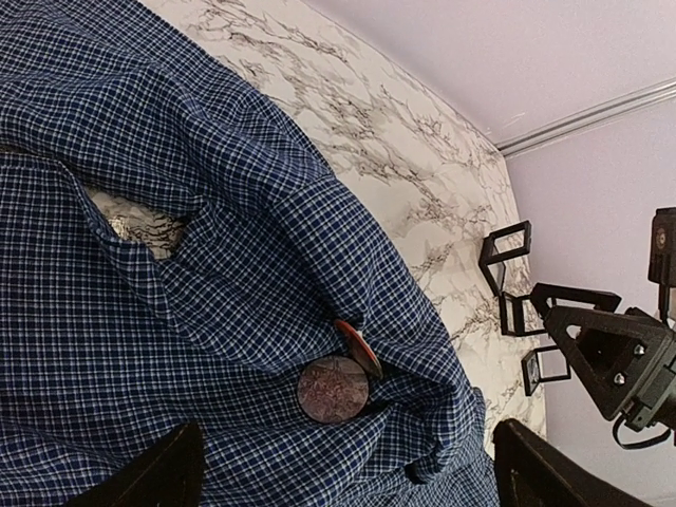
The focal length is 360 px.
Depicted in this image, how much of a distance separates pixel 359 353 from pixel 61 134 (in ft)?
0.664

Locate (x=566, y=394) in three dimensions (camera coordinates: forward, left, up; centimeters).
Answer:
(63.5, -48.2, -29.2)

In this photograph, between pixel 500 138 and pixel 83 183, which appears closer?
pixel 83 183

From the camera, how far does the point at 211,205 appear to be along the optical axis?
20.0cm

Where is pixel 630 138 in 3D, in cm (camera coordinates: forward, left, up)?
(57.6, -62.3, 26.5)

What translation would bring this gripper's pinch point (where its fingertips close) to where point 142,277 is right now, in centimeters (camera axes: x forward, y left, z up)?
(4.0, 8.6, 4.6)

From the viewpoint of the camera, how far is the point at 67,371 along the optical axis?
133 millimetres

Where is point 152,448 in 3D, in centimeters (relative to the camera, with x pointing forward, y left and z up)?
(7.3, 4.9, -4.8)

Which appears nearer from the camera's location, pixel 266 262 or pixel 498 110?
pixel 266 262

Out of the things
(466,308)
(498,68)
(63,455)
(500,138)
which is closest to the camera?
(63,455)

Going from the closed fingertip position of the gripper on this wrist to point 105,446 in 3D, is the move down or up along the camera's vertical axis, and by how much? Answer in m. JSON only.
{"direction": "down", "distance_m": 0.037}

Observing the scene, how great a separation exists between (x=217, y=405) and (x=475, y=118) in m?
0.700

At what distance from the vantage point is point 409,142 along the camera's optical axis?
0.431 meters

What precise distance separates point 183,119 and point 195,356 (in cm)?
13.2

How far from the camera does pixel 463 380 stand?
184mm

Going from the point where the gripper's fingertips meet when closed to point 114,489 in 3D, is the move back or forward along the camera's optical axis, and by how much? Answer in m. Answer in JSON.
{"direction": "back", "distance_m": 0.039}

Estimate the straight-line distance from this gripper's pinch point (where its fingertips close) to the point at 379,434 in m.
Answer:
0.099

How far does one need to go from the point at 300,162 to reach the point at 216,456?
169 millimetres

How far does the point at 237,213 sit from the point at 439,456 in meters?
0.185

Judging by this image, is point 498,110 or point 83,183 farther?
point 498,110

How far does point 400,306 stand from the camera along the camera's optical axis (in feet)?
0.689

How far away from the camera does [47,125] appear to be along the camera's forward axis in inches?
5.15

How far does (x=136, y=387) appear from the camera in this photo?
6.18 inches

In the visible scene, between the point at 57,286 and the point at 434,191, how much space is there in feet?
1.356

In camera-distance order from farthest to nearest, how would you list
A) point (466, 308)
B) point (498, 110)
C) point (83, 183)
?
point (498, 110) → point (466, 308) → point (83, 183)

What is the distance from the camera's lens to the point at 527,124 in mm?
690

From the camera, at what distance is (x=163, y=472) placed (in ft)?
0.226
